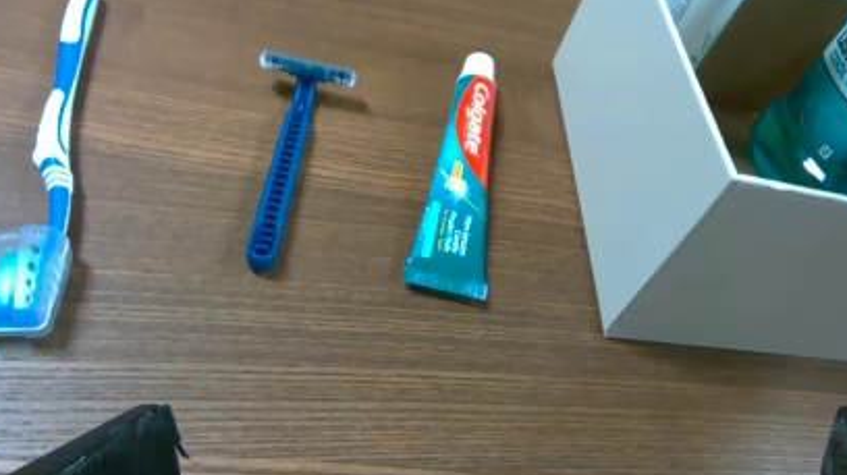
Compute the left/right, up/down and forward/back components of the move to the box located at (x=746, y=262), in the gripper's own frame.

Right: 0.089m, down: 0.058m, forward: 0.143m.

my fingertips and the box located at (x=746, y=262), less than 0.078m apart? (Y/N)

N.

